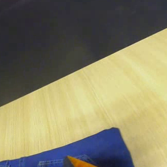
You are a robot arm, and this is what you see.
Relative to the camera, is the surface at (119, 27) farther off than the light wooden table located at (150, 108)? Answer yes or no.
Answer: Yes.
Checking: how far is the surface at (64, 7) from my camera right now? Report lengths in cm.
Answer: 36.8 centimeters.
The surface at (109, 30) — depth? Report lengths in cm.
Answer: 46.2 centimeters.
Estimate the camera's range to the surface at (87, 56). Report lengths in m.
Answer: 0.504 meters.
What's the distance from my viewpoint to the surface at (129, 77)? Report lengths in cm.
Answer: 43.8 centimeters.
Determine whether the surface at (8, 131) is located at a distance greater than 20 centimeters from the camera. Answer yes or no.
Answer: Yes.
